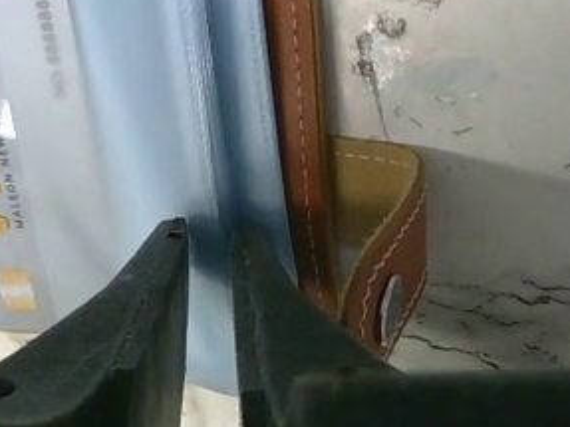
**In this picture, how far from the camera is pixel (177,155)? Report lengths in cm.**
14.5

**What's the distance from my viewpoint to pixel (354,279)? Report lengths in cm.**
11.9

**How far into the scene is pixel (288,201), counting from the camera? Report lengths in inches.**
5.6

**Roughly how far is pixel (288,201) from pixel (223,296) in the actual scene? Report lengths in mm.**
26

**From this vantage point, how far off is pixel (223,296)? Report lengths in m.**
0.155

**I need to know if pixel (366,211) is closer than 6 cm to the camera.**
nope

